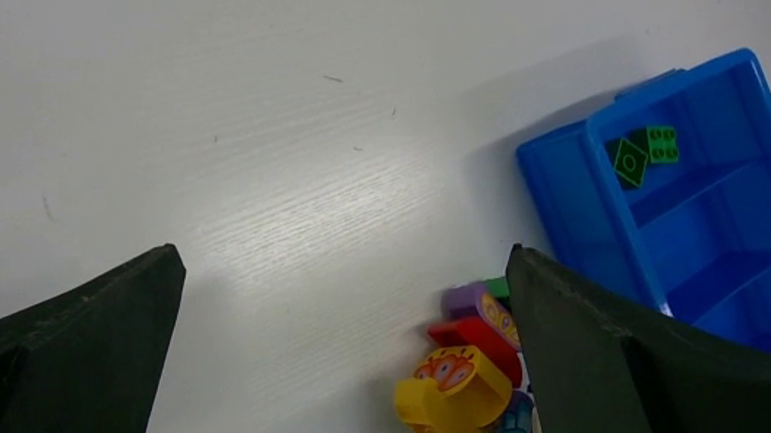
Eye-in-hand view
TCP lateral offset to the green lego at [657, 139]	right by 25.1cm
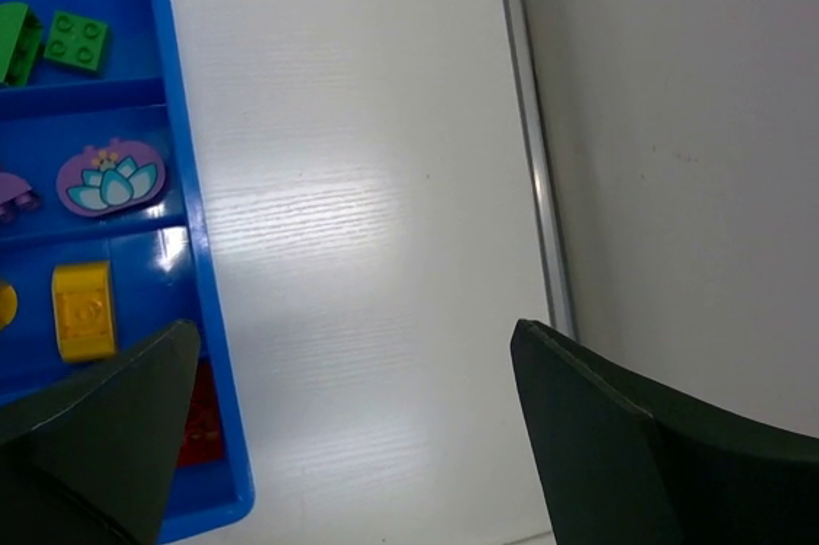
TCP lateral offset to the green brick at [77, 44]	left by 17.3cm
